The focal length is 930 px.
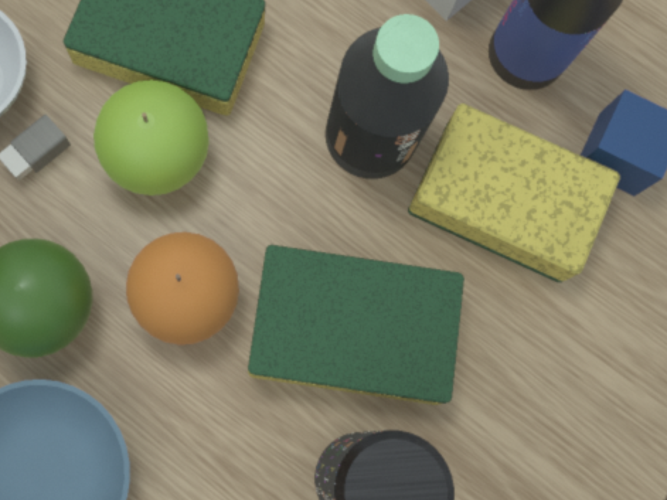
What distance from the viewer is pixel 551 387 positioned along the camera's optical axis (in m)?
0.56

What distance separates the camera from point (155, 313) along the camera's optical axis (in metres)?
0.50

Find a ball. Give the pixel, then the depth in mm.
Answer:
(31, 298), 479 mm

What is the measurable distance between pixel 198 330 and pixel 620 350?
253 millimetres

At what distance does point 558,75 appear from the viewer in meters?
0.59

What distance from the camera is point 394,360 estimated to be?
1.716 feet

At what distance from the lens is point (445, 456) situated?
0.55 meters

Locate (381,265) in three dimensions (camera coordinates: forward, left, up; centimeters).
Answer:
(53.3, -2.7, -0.9)

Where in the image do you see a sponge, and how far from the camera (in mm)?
[357, 325], 525 mm

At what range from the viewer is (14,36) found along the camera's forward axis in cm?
54.2

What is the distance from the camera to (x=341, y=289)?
528 mm

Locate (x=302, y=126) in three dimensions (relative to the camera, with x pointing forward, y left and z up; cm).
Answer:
(58.0, 2.0, 7.7)

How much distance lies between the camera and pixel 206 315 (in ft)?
1.64
